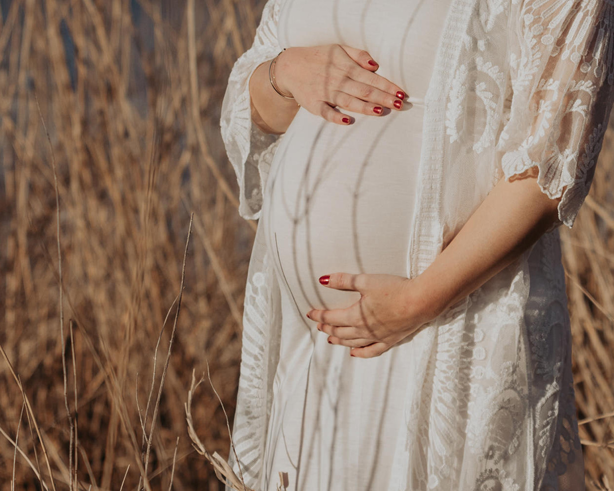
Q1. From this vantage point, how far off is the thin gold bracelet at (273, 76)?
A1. I'd say 1.33 metres.

